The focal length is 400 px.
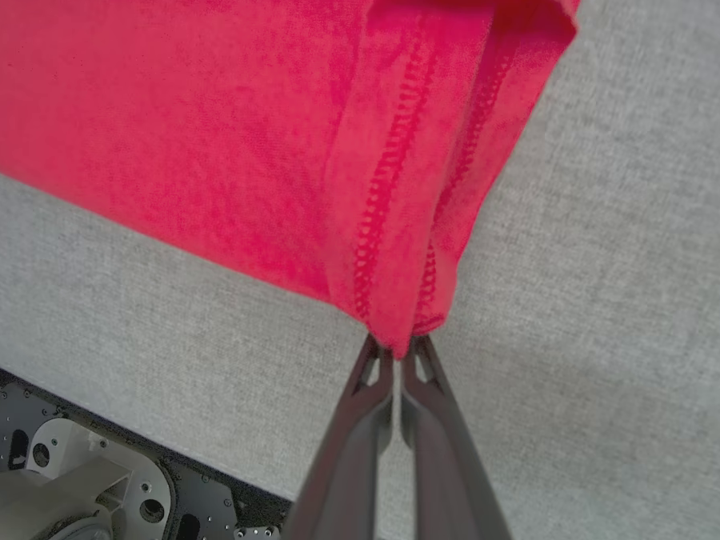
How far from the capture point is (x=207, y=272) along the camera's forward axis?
0.143 meters

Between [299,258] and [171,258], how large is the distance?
2.09 inches

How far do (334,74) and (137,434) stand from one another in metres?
0.159

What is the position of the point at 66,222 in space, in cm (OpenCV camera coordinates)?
(-11.1, -1.8, 15.8)

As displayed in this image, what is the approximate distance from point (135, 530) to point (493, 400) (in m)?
0.167

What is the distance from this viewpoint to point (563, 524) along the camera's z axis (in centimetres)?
11.9

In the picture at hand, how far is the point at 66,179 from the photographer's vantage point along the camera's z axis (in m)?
0.144

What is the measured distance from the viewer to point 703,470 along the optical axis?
0.107m

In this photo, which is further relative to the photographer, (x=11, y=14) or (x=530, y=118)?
(x=11, y=14)

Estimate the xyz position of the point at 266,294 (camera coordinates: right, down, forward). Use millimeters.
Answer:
(-32, 9, 138)

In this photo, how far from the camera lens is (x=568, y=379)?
0.379 ft

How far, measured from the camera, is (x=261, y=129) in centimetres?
12.3

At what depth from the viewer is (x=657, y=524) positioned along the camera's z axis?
0.365ft

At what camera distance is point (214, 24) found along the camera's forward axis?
0.413ft

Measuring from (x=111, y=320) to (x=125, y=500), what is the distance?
3.28 inches

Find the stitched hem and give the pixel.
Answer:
[398,281]

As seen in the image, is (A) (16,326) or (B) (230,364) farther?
(A) (16,326)

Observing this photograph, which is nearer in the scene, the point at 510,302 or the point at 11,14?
the point at 510,302
